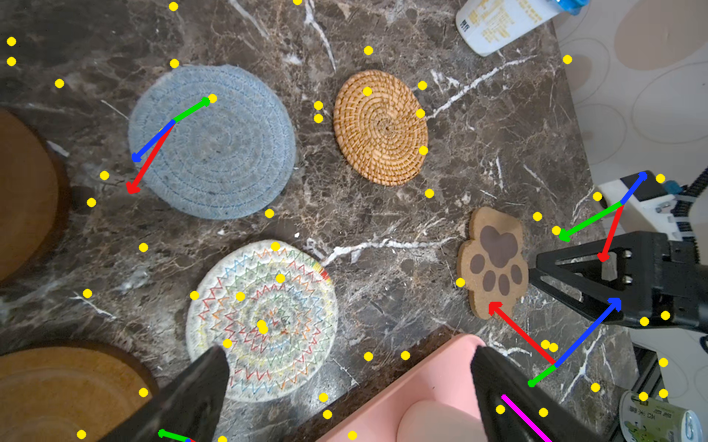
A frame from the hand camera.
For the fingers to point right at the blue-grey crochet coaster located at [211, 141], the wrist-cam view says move up.
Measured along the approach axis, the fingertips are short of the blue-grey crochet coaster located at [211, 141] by 12 cm.
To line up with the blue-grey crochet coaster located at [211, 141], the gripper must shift left.
